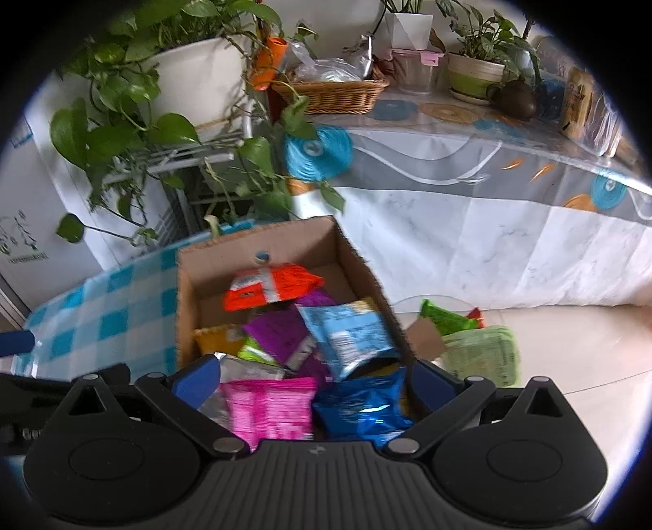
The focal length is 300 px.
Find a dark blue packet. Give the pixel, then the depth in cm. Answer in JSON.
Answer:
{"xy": [359, 407], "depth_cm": 19.2}

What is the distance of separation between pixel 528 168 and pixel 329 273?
1.226ft

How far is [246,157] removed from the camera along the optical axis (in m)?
0.338

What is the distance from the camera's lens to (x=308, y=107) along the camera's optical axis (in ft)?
1.456

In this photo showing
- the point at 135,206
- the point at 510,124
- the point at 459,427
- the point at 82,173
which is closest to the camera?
the point at 459,427

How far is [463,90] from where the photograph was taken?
1.677 feet

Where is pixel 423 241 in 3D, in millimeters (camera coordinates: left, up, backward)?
(-194, 68, -530)

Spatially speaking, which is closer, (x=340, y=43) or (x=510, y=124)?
(x=510, y=124)

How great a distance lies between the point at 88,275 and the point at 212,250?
1.138 feet

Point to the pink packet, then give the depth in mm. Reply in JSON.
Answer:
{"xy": [268, 407], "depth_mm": 190}

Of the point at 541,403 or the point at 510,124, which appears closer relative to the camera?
the point at 541,403

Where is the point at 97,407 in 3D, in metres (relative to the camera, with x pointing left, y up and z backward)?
(0.066, -0.038, -0.067)

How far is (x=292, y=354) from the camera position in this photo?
250mm

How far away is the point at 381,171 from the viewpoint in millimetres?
437

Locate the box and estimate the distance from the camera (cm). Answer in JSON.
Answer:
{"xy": [265, 241], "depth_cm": 34.7}

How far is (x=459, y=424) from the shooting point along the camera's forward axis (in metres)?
0.062

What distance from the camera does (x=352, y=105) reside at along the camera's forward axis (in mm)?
434

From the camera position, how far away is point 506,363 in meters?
0.409

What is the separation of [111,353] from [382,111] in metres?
0.557

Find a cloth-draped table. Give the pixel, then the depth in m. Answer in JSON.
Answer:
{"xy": [468, 162], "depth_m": 0.403}

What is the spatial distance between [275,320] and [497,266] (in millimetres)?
503

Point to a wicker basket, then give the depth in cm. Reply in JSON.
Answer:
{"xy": [334, 94], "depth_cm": 41.5}
